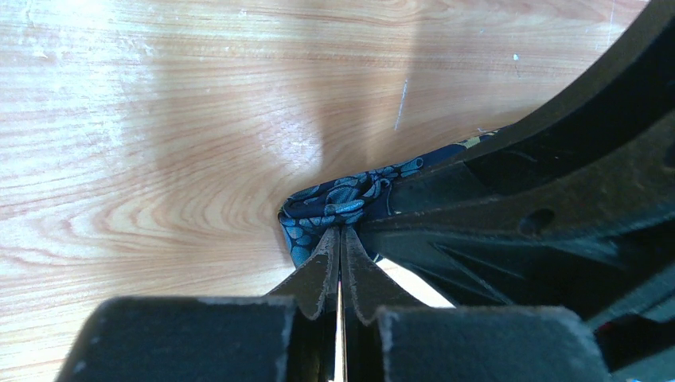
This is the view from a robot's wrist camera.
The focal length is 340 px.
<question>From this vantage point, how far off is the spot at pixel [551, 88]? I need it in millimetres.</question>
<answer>196</answer>
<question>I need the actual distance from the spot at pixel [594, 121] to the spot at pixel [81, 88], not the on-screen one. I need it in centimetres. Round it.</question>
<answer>16</answer>
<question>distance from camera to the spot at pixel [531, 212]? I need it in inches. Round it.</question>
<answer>4</answer>
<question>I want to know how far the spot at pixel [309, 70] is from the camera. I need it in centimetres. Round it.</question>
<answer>14</answer>
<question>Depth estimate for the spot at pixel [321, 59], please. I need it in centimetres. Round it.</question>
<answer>14</answer>
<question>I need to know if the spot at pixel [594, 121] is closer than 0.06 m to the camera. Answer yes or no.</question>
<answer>no</answer>
